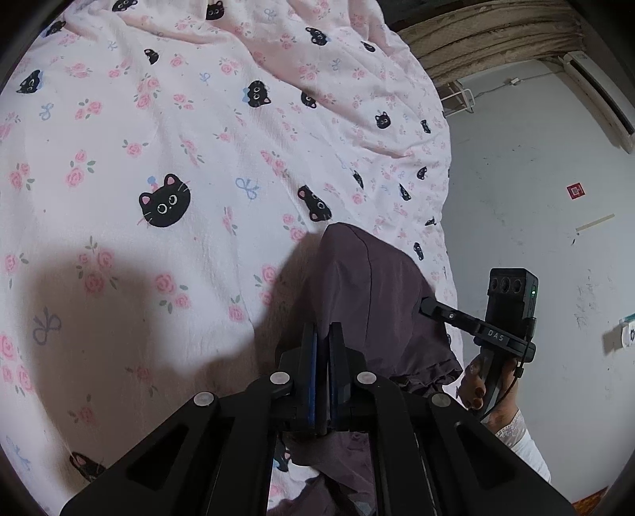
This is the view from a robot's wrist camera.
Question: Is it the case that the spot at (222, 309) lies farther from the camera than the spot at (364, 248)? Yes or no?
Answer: no

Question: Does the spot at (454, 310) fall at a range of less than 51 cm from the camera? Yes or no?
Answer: yes

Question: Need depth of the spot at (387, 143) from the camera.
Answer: 34.6 cm

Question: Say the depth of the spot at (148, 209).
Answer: 10.6 cm

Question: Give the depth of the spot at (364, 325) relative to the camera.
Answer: 15.2 cm

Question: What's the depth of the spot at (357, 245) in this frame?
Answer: 16.6 cm

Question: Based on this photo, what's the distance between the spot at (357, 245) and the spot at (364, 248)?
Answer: 0.7 cm

